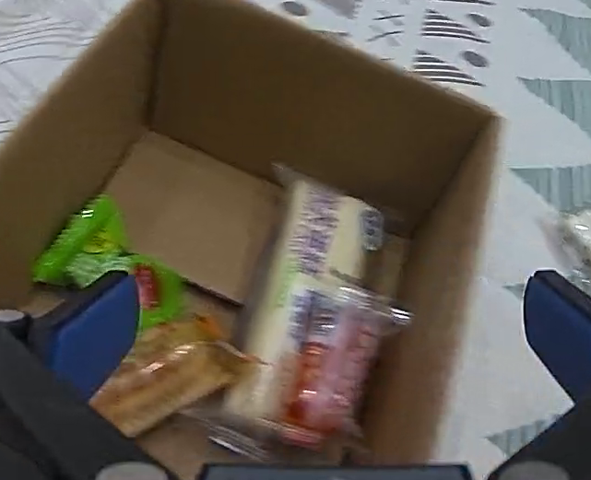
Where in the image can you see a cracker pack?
(167, 375)

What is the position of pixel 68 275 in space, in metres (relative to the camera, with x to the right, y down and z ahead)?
(-0.091, 0.016, 0.268)

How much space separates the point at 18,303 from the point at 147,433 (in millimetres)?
73

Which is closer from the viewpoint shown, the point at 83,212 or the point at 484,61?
the point at 83,212

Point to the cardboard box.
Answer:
(434, 238)

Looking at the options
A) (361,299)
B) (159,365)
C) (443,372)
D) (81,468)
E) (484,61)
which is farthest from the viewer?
(484,61)

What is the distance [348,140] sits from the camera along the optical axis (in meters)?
0.296

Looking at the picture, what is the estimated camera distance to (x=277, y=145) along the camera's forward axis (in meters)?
0.313

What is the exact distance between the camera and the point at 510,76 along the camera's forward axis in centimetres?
43.6

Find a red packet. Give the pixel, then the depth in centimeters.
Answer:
[332, 362], 24.0 centimeters

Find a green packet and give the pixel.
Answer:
(89,252)

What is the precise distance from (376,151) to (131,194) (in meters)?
0.114

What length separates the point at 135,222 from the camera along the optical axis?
1.002 ft

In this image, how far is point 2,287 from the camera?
0.242m

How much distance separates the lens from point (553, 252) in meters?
0.365

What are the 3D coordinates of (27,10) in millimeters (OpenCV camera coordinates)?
(-161, -130, 368)

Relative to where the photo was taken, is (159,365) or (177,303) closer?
(159,365)

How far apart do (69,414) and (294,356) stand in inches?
7.04

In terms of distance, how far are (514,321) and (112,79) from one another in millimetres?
222

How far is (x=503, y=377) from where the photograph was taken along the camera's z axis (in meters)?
0.315

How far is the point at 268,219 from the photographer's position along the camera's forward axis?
1.056 ft
